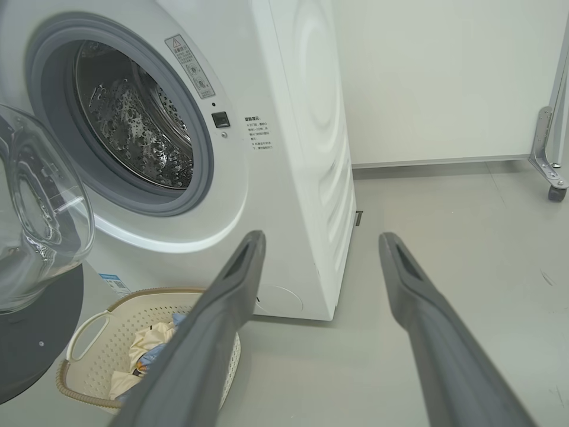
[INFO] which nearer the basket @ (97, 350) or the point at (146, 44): the point at (146, 44)
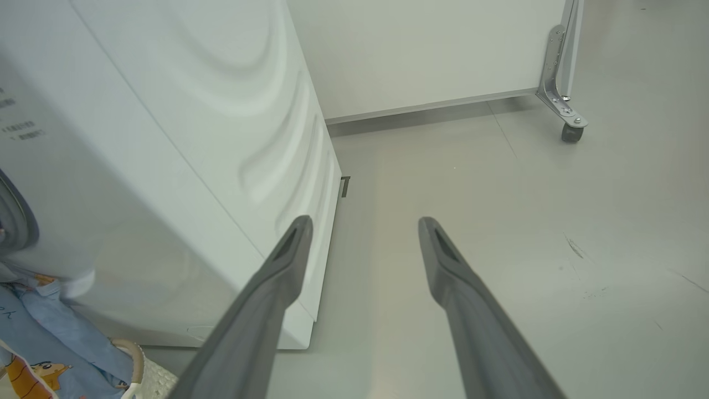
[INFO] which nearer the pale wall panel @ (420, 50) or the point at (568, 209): the point at (568, 209)
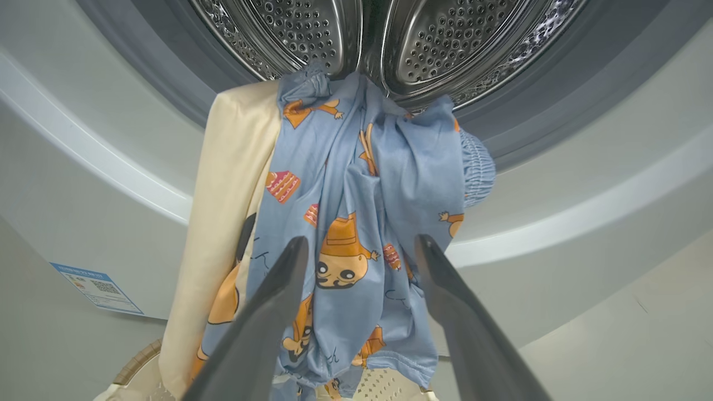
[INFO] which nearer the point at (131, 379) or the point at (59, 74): the point at (59, 74)
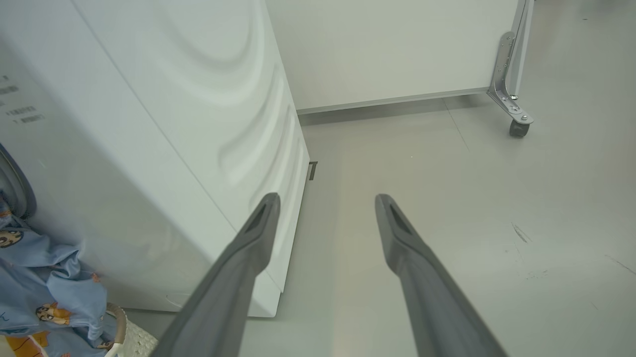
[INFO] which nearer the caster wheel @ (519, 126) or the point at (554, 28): the caster wheel @ (519, 126)
